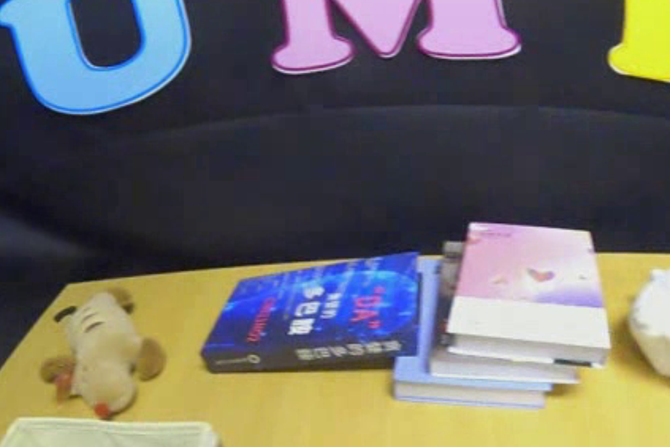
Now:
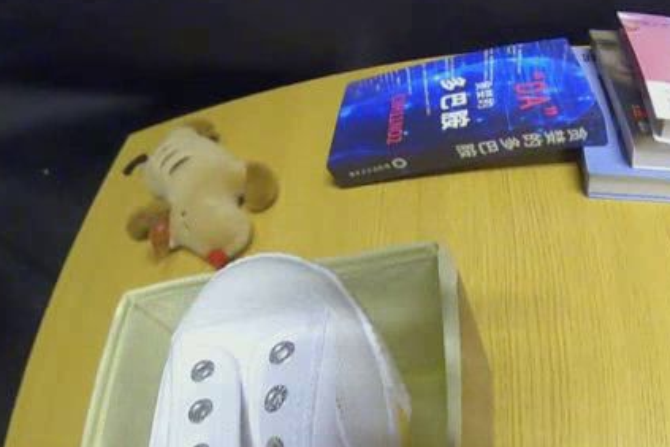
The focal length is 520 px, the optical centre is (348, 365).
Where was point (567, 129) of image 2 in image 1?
[383, 341]
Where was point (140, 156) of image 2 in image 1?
[69, 307]
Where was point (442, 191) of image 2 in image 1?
[283, 384]
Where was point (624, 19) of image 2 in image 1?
[473, 231]
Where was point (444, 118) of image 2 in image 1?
[294, 324]
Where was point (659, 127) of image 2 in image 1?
[453, 340]
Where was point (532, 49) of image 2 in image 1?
[386, 263]
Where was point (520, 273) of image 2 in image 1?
out of view
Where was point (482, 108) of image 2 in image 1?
[324, 318]
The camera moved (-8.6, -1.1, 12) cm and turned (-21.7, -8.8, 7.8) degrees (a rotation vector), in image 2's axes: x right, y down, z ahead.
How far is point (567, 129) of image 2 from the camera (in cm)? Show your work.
Match in image 1: (383, 341)
Lens distortion: too large to triangulate
Depth by eye ≈ 37.1 cm
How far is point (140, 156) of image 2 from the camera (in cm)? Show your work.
Match in image 1: (69, 307)
Lens distortion: too large to triangulate
Depth by eye ≈ 69.6 cm
